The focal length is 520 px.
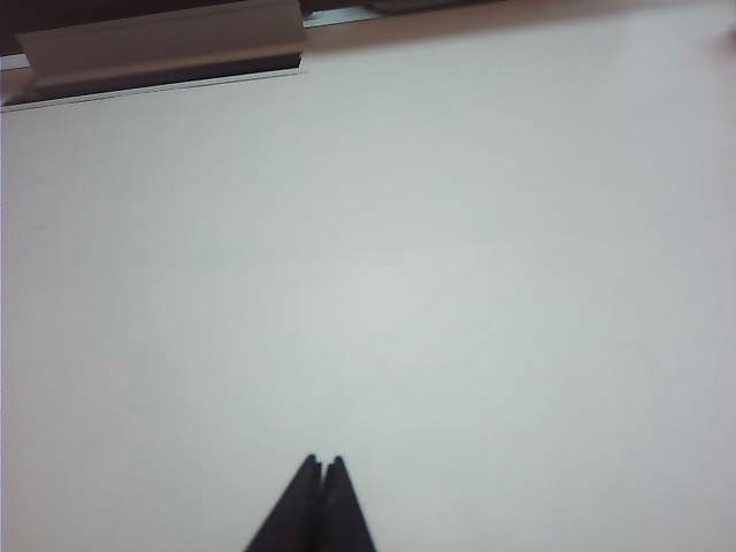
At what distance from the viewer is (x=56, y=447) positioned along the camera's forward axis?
265mm

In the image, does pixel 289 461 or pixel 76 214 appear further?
pixel 76 214

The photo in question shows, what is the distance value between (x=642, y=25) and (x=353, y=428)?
1.858ft

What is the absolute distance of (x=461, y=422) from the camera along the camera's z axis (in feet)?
0.806

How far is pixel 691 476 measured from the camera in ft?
0.702

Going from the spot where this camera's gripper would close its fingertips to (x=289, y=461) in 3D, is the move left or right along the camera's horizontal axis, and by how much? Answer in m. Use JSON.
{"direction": "left", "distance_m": 0.031}

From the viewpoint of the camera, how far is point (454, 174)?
40.6cm

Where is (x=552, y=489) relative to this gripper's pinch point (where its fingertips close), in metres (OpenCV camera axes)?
(0.083, 0.052, 0.122)

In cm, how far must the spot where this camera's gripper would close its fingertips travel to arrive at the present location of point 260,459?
16.4

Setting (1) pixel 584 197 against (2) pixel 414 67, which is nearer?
(1) pixel 584 197

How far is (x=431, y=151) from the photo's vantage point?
43.6 cm

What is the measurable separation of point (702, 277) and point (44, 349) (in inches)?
15.27

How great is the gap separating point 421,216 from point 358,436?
0.574 ft

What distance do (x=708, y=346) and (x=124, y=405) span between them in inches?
11.85

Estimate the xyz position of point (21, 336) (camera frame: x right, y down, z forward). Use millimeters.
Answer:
(-223, 39, 331)

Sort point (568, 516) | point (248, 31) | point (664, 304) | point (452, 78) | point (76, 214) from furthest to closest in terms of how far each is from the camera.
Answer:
point (248, 31) > point (452, 78) > point (76, 214) > point (664, 304) > point (568, 516)

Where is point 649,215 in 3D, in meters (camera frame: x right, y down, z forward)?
(0.177, -0.038, 0.340)

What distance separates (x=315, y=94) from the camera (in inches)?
21.77

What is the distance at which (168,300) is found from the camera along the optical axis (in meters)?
0.338

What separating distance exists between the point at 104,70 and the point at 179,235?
0.448 metres

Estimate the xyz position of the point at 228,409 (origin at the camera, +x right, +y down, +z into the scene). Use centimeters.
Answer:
(-7.5, 6.9, 26.9)

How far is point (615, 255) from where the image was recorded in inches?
12.44

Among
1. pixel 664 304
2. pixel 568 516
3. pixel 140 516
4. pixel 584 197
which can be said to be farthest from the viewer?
pixel 584 197

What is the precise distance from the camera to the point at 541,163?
1.314 feet

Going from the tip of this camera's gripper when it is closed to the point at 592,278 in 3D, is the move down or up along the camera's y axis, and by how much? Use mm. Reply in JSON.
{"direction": "up", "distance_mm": 35}

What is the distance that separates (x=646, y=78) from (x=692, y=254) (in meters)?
0.252

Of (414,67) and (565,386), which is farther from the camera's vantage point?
(414,67)
